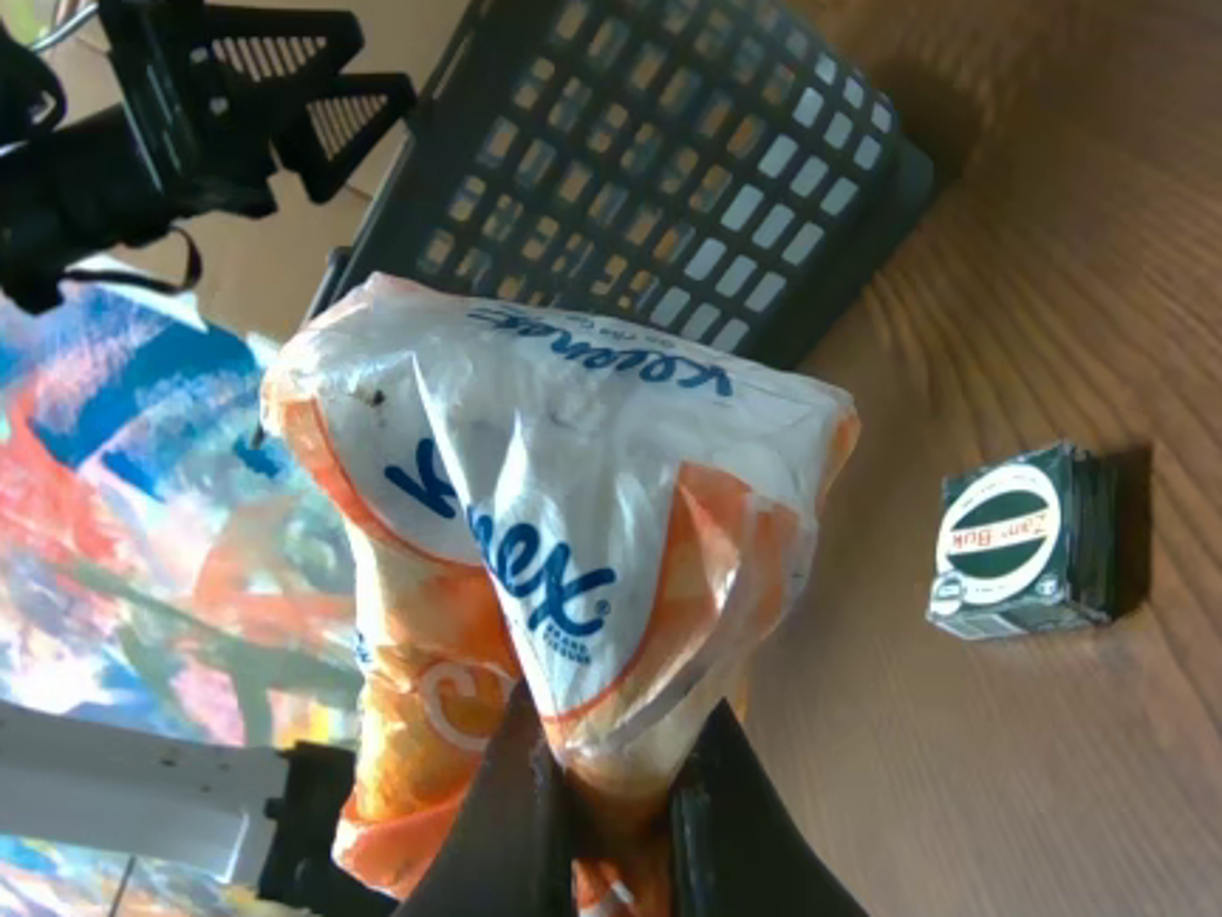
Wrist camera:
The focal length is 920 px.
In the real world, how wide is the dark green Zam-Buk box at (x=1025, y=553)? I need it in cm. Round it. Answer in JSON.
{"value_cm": 6}

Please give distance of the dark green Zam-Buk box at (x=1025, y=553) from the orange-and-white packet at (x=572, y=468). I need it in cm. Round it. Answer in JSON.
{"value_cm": 29}

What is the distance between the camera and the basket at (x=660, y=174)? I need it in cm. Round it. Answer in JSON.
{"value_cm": 51}

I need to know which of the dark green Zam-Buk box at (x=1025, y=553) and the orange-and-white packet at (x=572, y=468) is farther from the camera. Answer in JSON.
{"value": "dark green Zam-Buk box"}

